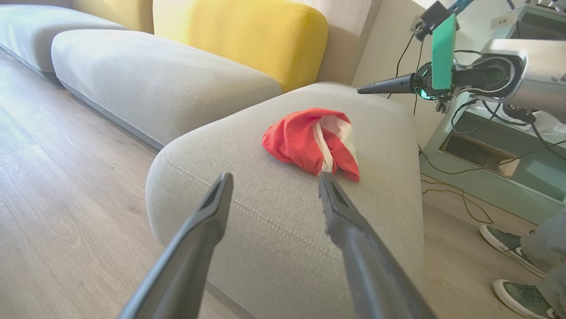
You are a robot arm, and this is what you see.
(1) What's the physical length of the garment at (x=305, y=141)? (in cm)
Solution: 16.6 cm.
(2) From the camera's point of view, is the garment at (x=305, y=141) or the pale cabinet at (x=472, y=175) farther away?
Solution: The pale cabinet sits farther back.
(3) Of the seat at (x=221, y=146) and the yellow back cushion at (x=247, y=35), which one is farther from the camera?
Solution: The yellow back cushion, by depth.
